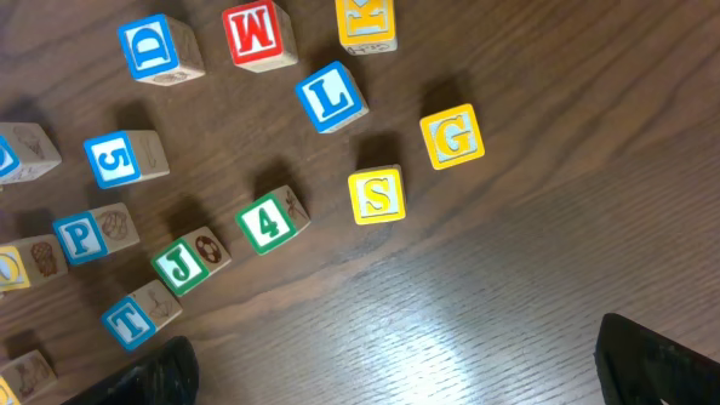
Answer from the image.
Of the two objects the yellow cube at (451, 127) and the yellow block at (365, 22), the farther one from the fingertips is the yellow block.
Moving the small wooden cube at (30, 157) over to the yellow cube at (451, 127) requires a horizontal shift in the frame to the right.
